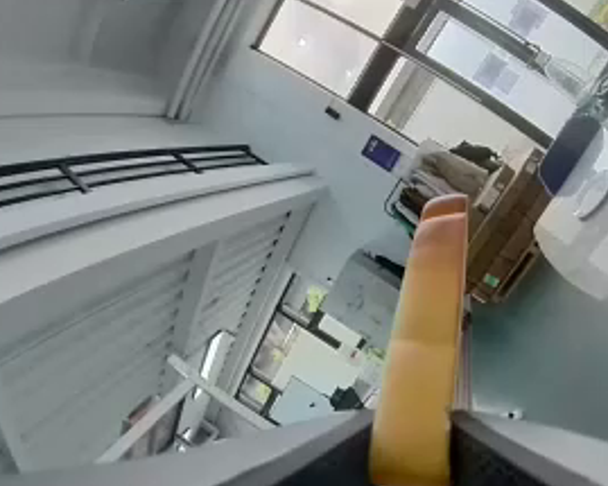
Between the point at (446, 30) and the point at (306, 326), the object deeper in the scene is the point at (306, 326).
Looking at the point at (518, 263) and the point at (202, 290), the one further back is the point at (202, 290).
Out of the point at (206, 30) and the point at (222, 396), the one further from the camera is the point at (206, 30).
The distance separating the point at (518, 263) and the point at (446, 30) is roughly 3.24 metres.
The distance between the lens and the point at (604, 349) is 1.12 metres.
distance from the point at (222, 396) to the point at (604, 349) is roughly 1.81 metres
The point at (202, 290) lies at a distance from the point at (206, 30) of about 3.43 metres.
